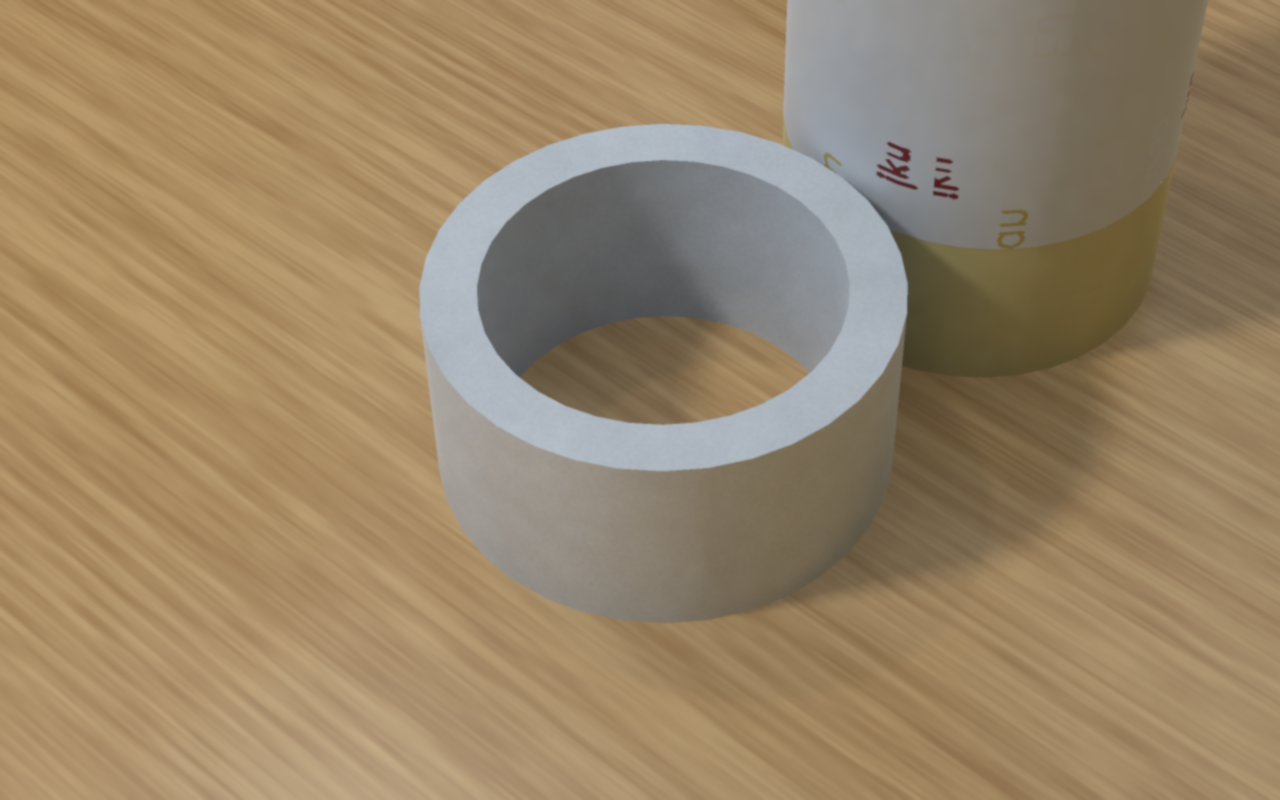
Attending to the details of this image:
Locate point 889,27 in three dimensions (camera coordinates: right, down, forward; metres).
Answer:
(0.049, -0.073, 0.460)

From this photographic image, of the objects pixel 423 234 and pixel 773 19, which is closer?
pixel 423 234

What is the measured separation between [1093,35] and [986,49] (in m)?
0.021

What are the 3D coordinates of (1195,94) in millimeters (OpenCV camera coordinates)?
(139, -77, 586)

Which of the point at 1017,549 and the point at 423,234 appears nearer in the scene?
the point at 1017,549

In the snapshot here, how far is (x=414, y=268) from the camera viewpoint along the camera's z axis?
54.9 centimetres

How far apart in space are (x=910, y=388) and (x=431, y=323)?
0.377 ft

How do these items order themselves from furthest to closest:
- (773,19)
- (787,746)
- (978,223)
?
1. (773,19)
2. (978,223)
3. (787,746)

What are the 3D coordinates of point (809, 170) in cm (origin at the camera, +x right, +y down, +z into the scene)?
(3.6, -4.9, 49.8)

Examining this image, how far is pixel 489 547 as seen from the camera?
48.6 cm

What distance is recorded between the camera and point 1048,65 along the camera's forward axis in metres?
0.456

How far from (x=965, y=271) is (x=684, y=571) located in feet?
0.303

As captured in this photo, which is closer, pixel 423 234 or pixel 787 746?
pixel 787 746

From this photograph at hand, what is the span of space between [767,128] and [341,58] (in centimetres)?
11.2

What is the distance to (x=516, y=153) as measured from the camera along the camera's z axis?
1.887 feet

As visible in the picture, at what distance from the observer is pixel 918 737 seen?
458 mm

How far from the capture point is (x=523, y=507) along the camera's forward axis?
1.524 feet

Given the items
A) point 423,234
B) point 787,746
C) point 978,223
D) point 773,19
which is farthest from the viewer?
point 773,19

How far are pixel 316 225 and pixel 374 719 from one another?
14.4 cm

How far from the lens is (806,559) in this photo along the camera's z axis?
477mm

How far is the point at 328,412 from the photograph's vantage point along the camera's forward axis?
51.9 centimetres

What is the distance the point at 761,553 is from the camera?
1.533ft

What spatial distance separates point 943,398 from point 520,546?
106 mm
